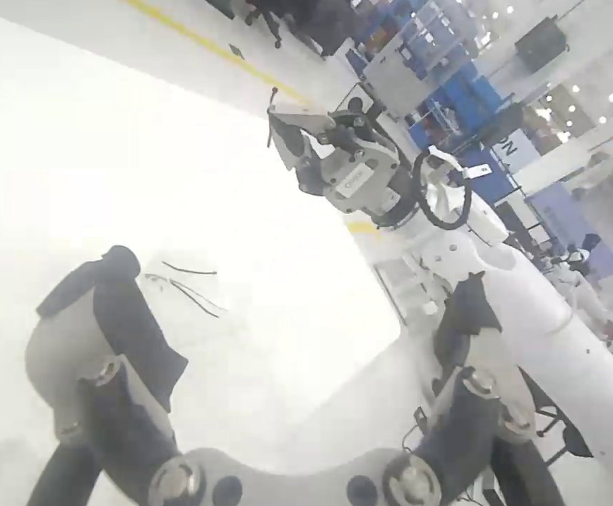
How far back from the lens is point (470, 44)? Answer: approximately 225.3 in
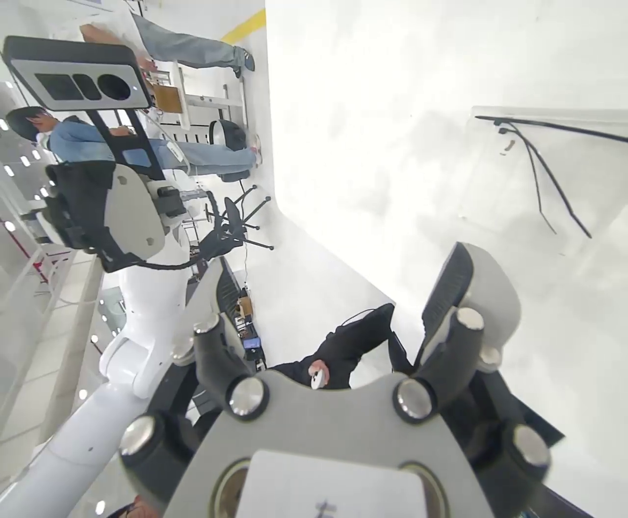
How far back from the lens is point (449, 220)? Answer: approximately 8.6 in
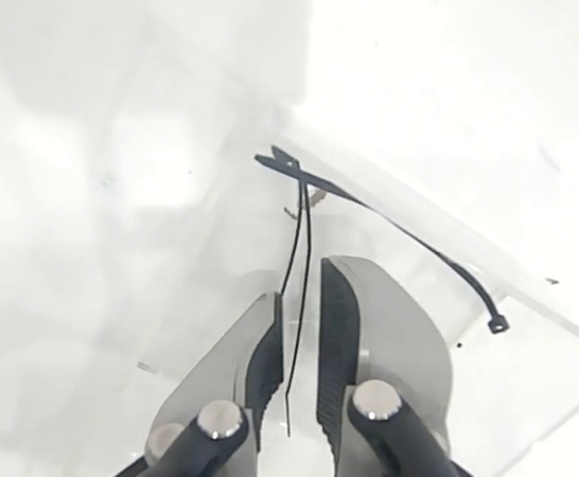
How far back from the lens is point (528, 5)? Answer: approximately 4.4 in
